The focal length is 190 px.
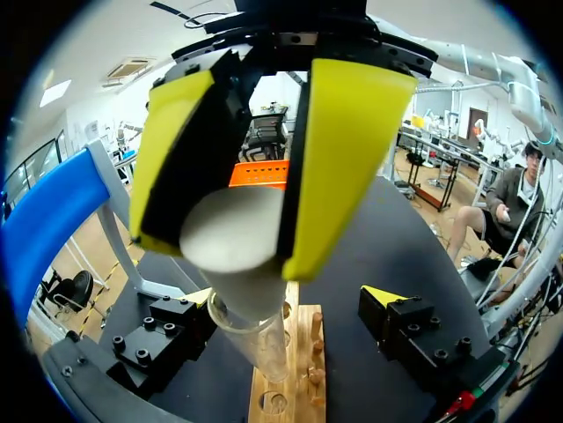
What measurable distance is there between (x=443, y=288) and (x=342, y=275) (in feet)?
0.677

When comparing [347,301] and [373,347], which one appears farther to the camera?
[347,301]

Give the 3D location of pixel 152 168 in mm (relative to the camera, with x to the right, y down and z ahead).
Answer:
(-58, -22, 61)

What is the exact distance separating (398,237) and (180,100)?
427mm

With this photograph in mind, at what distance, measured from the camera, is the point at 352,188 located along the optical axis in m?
0.061

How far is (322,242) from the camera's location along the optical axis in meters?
0.061

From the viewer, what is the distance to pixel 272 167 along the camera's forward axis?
517 millimetres

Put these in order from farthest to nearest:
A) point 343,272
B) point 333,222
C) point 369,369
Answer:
point 343,272
point 369,369
point 333,222

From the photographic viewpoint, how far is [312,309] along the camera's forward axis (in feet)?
0.770

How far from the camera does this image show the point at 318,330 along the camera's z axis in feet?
0.591

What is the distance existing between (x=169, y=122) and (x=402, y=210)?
532 mm

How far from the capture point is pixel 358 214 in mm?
437

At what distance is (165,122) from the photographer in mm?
61

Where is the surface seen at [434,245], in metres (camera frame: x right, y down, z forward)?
(0.329, 0.057, 0.331)

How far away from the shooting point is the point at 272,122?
2874mm

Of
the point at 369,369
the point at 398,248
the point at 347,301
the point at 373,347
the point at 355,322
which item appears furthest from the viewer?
the point at 398,248

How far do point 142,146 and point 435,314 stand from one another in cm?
38.5

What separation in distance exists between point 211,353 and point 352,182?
0.868 ft

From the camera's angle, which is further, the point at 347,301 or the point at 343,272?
the point at 343,272

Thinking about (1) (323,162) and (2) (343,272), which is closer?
(1) (323,162)

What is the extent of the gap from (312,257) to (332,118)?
0.166 feet

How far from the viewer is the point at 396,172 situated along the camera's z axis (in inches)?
88.55

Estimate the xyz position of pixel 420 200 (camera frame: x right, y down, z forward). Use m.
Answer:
(1.676, -0.257, 1.961)
